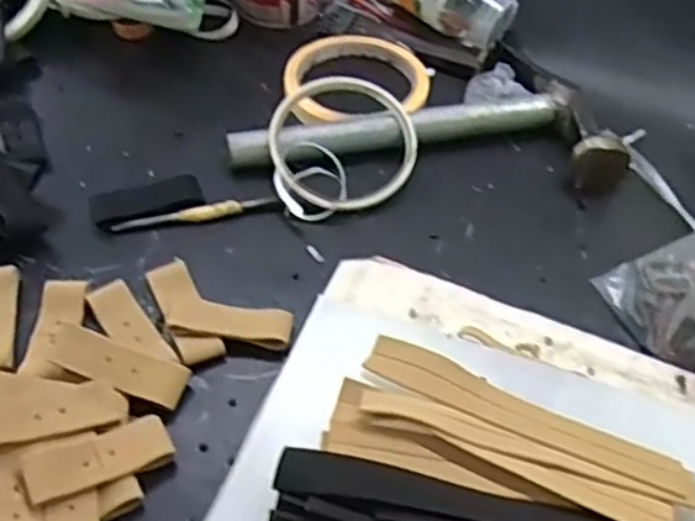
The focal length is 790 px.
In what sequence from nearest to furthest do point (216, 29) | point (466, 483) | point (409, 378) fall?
point (466, 483)
point (409, 378)
point (216, 29)

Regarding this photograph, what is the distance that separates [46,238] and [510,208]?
0.262 metres

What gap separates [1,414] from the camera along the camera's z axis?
0.328 m

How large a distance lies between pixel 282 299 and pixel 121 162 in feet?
0.461

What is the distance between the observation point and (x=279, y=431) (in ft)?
1.018

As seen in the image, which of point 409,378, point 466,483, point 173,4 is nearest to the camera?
point 466,483

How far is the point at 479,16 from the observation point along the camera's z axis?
1.733 feet

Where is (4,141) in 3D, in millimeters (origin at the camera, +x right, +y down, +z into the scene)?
(-202, -70, 469)

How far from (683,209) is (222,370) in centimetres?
28.4

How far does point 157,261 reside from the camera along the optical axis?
1.397ft

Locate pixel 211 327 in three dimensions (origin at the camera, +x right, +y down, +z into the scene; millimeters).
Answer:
(-66, 33, 388)

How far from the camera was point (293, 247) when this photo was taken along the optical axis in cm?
43.6

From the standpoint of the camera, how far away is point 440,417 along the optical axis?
31.3cm

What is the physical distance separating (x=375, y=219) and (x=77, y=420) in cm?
19.5

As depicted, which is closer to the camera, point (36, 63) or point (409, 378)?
point (409, 378)

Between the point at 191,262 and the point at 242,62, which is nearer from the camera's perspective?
the point at 191,262

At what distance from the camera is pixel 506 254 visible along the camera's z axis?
442mm

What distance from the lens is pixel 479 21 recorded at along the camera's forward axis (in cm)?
53.0

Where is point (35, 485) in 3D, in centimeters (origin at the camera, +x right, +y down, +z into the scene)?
(-12.4, 9.0, 31.6)

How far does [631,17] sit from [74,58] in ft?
1.244

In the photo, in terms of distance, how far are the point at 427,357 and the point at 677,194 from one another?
225 mm

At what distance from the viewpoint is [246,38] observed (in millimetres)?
564
